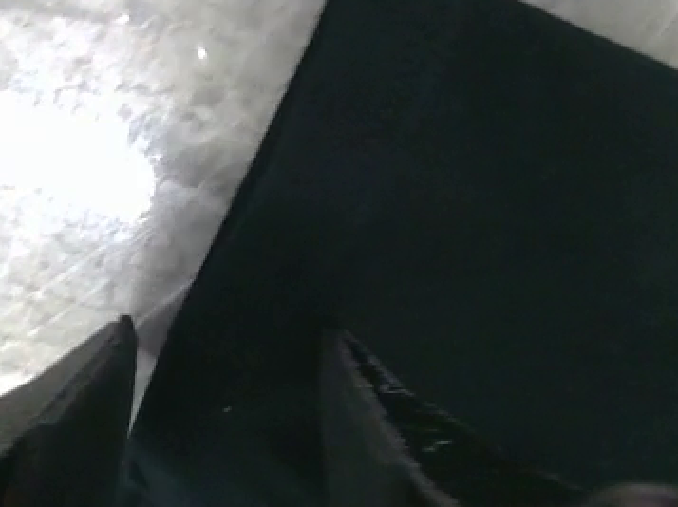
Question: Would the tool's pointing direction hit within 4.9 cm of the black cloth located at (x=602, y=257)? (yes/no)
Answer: no

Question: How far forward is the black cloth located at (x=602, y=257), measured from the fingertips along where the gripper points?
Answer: ~1.1 cm

